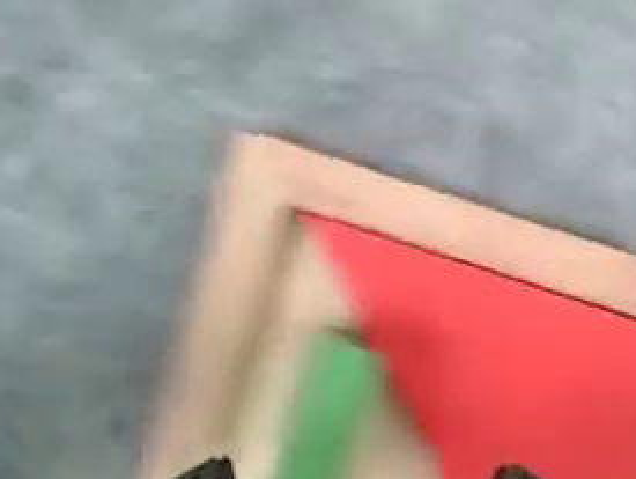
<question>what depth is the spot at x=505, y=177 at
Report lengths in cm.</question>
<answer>approx. 18.1 cm</answer>
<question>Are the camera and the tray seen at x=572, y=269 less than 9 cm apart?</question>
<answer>no</answer>
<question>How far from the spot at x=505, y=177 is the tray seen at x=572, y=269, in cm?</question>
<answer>approx. 2.0 cm</answer>
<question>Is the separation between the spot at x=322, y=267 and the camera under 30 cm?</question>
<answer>yes</answer>
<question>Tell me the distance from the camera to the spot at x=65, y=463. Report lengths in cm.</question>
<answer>approx. 17.8 cm</answer>
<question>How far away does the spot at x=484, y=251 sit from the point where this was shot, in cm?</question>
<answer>approx. 17.5 cm</answer>
